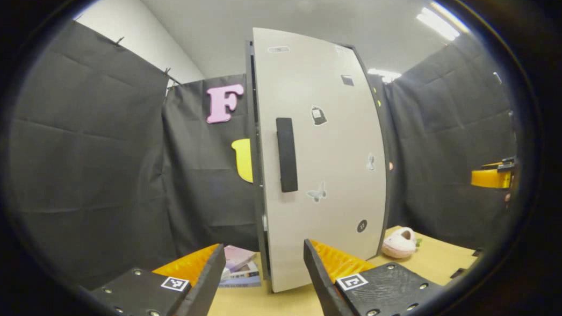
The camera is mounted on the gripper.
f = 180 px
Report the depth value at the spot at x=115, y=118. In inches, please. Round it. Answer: From the lens, the spot at x=115, y=118 is about 23 inches away.
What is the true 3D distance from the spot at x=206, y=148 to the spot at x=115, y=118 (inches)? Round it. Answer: A straight line from the spot at x=206, y=148 to the spot at x=115, y=118 would be 26 inches long.
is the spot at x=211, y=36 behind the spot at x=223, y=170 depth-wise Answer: Yep
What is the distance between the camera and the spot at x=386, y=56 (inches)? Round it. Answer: The depth of the spot at x=386, y=56 is 71 inches.
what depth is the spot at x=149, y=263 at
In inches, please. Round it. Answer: Relative to the camera, the spot at x=149, y=263 sits at a depth of 23 inches.
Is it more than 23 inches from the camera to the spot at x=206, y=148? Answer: Yep
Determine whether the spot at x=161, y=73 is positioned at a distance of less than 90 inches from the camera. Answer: Yep
